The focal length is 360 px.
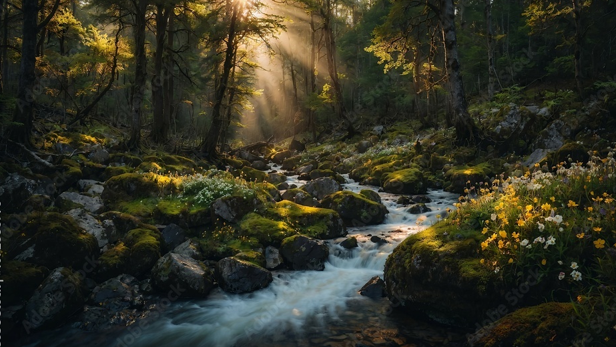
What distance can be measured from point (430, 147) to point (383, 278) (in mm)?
14446

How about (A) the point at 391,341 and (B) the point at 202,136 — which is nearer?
(A) the point at 391,341

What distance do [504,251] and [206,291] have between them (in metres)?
5.77

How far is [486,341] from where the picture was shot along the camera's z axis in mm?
4410

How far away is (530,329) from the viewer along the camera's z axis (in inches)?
165

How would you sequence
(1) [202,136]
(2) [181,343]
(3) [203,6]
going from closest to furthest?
(2) [181,343]
(3) [203,6]
(1) [202,136]

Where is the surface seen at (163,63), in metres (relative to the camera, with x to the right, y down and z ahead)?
(-9.20, -7.05, 23.06)

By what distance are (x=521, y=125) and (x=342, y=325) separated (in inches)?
606

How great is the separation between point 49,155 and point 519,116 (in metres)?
20.4

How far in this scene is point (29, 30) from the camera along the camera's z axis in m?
12.5

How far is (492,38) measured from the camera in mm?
25036

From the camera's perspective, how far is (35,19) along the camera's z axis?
12.7m

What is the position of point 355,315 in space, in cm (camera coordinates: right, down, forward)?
(88, 262, 653)

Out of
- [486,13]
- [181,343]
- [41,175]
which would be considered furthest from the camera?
[486,13]

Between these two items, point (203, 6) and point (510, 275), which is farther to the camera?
point (203, 6)

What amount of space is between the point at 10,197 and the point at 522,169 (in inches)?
624

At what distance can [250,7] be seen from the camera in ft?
63.3

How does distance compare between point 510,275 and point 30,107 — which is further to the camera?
point 30,107

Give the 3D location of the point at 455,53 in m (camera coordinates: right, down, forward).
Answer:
(6.79, -5.53, 16.32)

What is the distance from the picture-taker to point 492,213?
20.4 ft

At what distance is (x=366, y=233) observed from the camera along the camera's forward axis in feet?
36.3

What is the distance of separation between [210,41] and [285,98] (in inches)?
1339

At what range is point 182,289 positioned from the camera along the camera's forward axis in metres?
7.52
